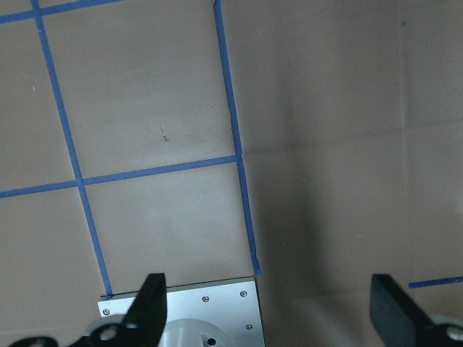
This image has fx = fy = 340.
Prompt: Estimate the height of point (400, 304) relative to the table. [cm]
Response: 37.9 cm.

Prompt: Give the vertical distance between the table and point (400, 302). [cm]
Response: 37.8 cm.

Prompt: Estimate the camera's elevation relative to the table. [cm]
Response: 48.1 cm.

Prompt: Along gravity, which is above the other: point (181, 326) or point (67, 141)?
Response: Point (181, 326).

